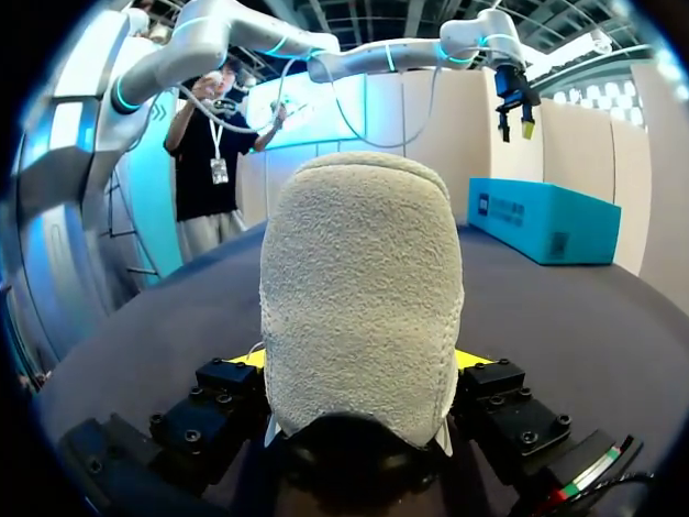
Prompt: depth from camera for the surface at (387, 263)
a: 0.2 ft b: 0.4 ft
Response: a

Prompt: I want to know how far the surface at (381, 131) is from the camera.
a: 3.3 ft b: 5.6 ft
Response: b

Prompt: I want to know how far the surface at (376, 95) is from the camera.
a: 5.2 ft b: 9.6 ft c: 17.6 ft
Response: a

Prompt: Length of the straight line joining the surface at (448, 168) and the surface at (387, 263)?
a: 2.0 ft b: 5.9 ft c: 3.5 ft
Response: b

